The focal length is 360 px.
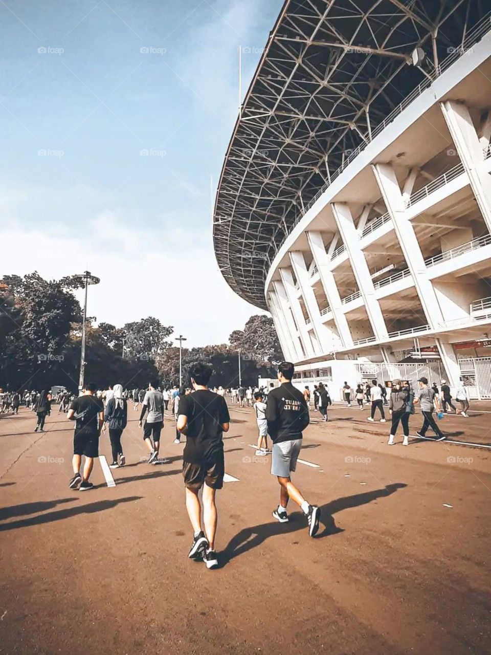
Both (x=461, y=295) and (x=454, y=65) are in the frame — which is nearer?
(x=454, y=65)

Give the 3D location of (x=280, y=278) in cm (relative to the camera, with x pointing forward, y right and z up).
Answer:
(4709, 459, 646)

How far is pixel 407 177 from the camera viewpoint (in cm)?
2620

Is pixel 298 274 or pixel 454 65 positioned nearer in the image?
pixel 454 65

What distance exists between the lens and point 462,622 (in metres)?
2.38

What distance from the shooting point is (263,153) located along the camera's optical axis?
30.3m

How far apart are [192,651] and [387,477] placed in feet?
16.7

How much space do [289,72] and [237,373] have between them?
203 feet

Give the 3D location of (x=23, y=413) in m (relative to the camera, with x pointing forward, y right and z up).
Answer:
(27.25, -16.79, -6.49)

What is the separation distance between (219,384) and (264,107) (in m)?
58.9

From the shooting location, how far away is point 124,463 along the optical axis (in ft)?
26.2

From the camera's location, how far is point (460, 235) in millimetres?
26297

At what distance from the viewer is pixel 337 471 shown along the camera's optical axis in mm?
6910

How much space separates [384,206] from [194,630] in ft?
108

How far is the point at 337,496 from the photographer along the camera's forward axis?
5.30 m

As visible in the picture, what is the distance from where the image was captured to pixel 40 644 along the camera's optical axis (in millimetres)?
2264

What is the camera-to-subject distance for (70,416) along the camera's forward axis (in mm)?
6125

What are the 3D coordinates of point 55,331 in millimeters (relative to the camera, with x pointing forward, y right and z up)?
(40875, -21588, -494)

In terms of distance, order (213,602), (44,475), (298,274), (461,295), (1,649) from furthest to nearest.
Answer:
(298,274) > (461,295) > (44,475) > (213,602) > (1,649)

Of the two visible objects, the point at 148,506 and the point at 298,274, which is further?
the point at 298,274

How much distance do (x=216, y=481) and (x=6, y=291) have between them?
207ft

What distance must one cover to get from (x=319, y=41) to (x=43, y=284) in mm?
36420

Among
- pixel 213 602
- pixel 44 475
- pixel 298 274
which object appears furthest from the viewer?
pixel 298 274
